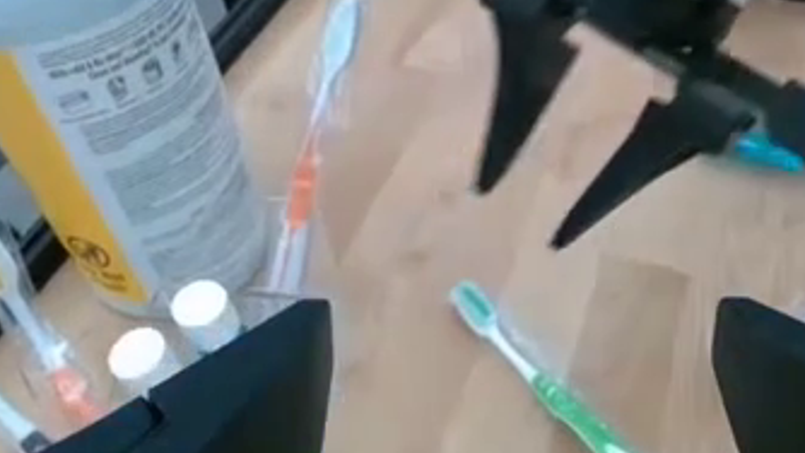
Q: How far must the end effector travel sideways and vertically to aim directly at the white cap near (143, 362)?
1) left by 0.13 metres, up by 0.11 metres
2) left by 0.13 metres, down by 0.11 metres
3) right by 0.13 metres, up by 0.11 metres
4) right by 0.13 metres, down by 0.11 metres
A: 2
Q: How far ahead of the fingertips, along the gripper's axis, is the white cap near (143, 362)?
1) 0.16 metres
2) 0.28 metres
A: 1
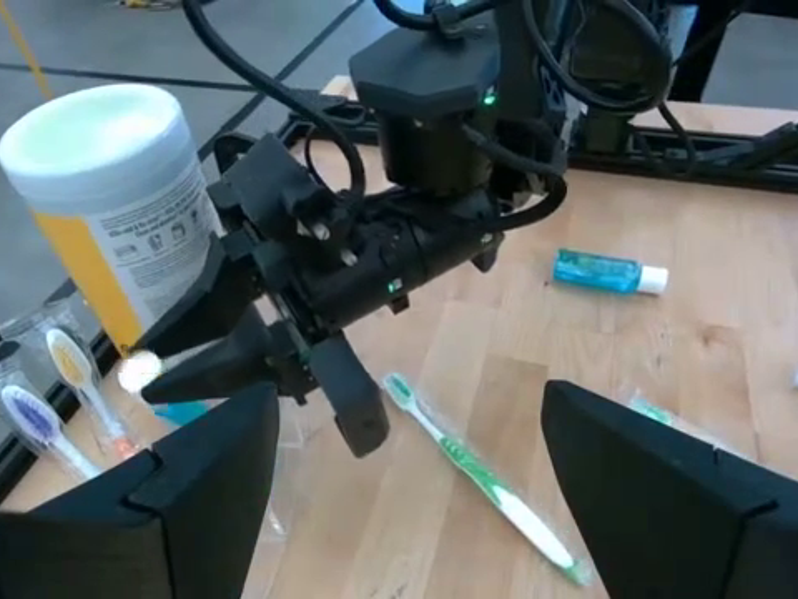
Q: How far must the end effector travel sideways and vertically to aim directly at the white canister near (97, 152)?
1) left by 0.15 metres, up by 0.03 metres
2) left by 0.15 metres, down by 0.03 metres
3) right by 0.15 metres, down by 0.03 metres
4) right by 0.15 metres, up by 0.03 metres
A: 1
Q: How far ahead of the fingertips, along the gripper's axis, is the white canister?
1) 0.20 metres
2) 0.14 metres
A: 1
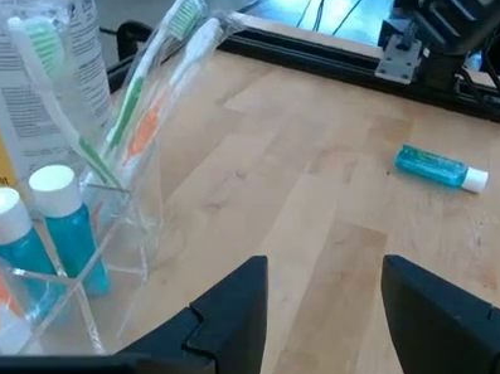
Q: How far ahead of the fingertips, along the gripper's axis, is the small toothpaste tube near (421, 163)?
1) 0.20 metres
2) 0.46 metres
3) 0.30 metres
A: 3
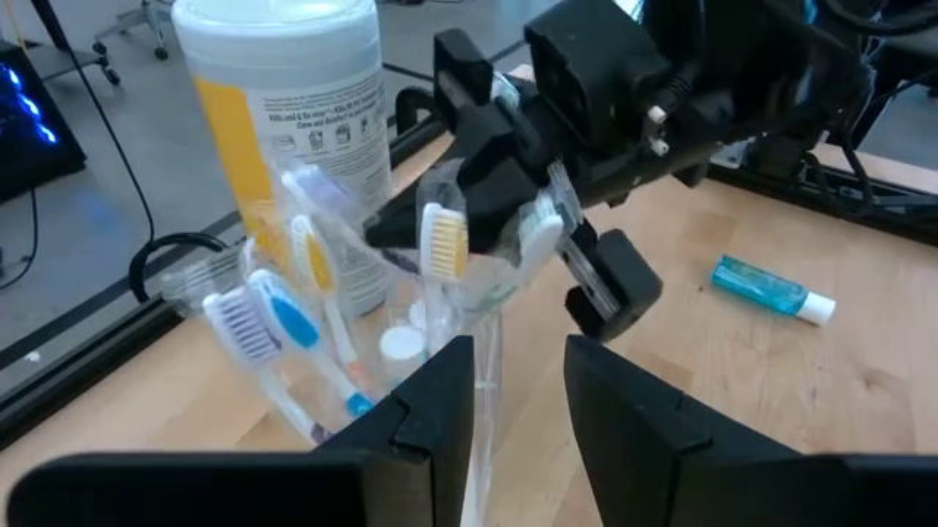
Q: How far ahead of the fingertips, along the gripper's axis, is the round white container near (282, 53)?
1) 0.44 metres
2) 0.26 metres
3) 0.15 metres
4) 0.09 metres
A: 3
